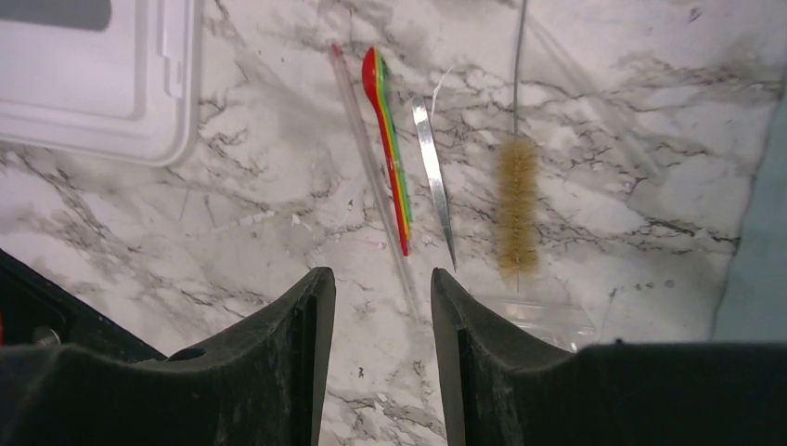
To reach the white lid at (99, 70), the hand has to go left.
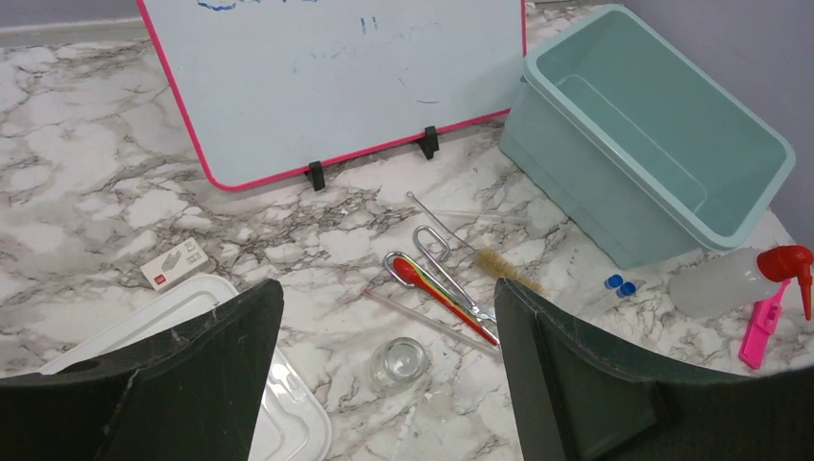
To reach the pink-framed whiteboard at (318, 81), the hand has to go left.
